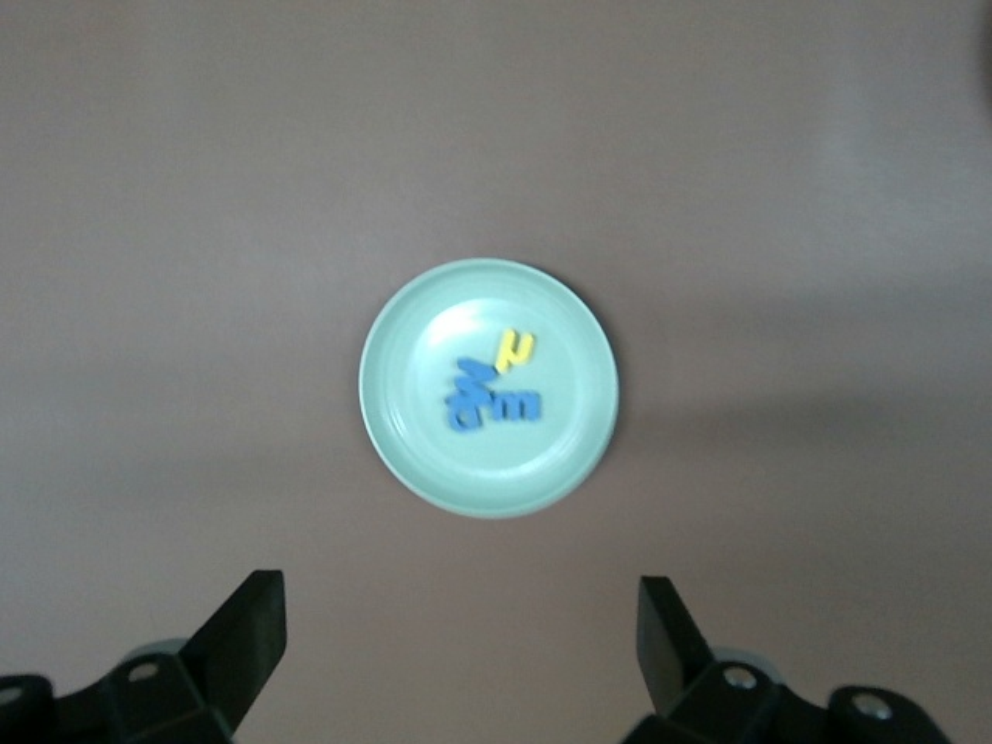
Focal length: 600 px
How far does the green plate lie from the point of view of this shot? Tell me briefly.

Maybe 493mm.

